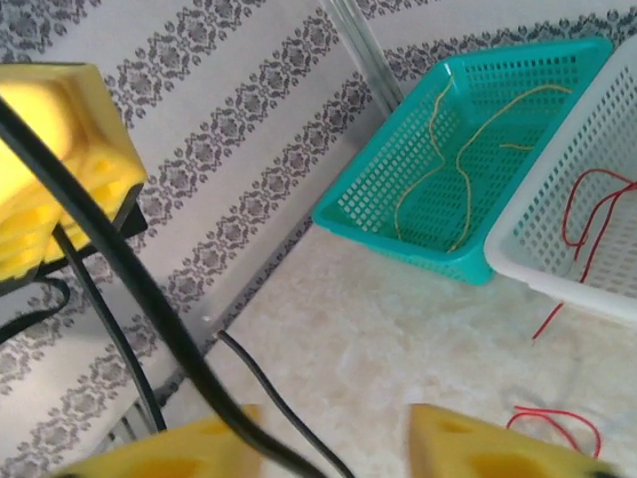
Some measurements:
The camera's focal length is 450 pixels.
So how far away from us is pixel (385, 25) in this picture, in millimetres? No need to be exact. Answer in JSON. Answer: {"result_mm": 805}
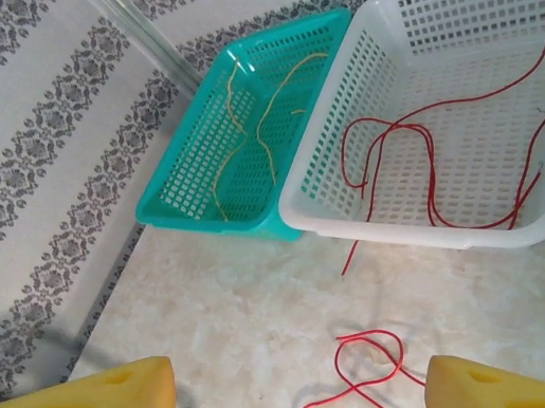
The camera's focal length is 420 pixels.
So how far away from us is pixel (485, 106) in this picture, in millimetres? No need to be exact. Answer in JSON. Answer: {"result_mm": 472}
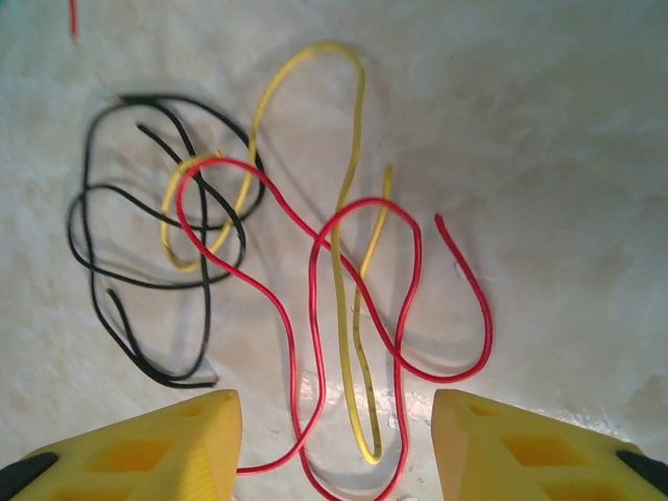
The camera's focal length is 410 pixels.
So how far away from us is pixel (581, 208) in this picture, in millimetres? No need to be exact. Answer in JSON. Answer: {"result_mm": 151}
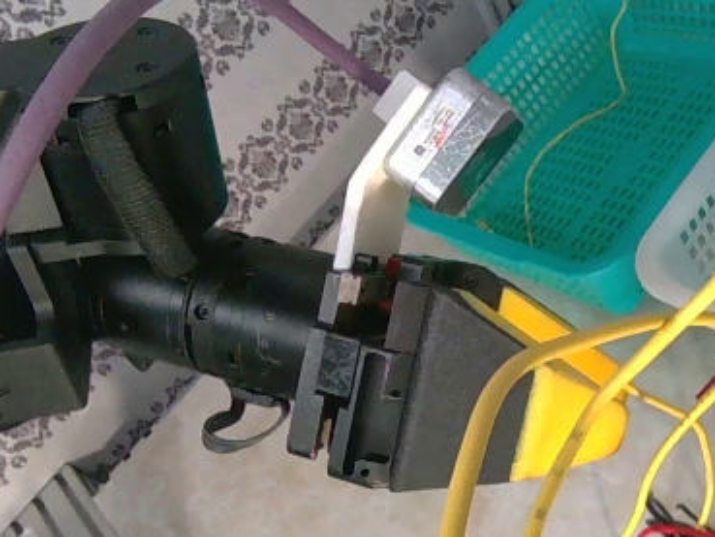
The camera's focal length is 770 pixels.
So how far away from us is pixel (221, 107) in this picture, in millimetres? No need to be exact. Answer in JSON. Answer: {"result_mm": 796}
